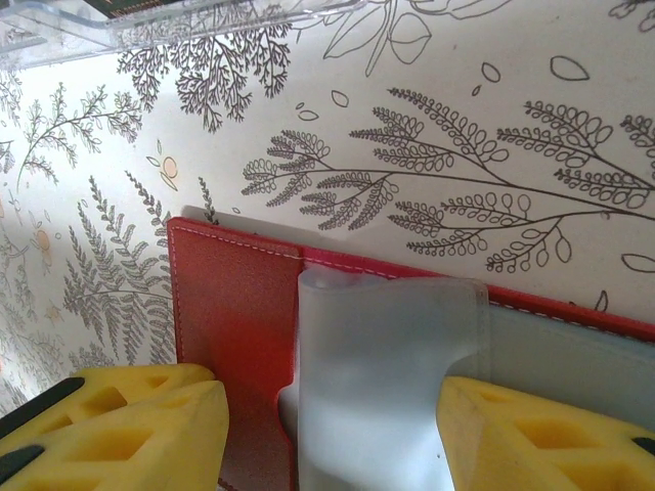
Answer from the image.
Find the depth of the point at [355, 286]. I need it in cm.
Depth: 9.6 centimetres.
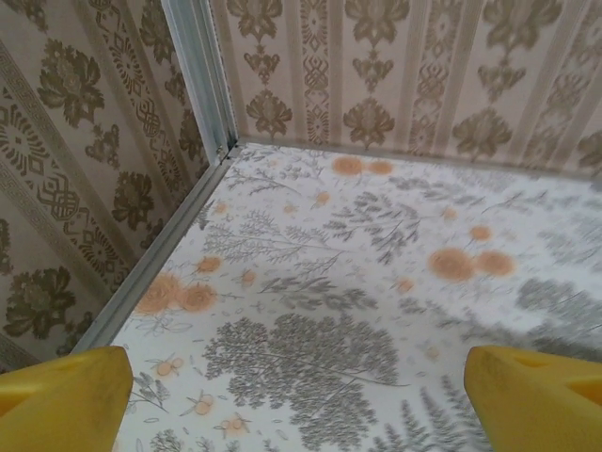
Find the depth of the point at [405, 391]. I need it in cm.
Depth: 27.2 centimetres.
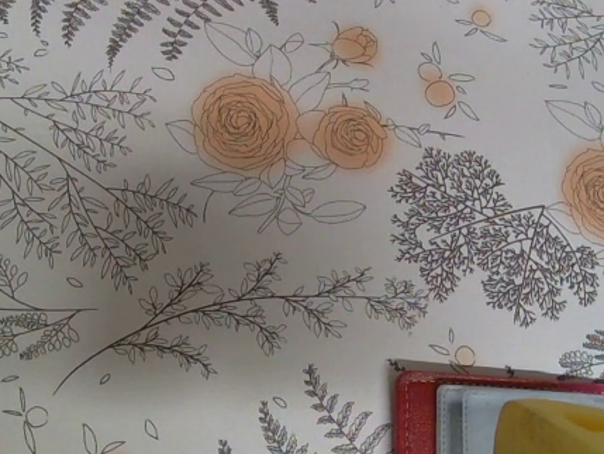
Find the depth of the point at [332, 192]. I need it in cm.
Depth: 20.6 centimetres.
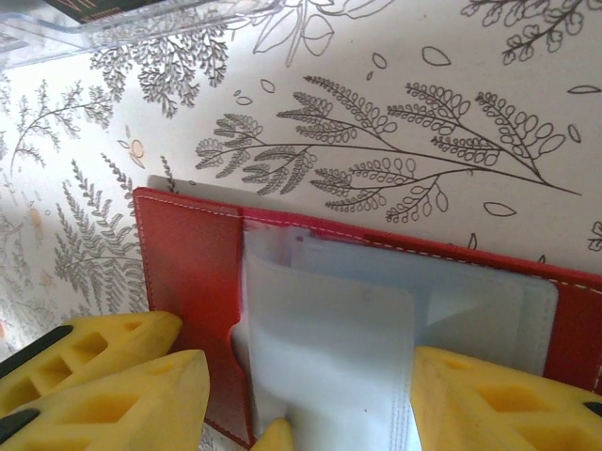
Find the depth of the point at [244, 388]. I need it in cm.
Depth: 14.3 centimetres.
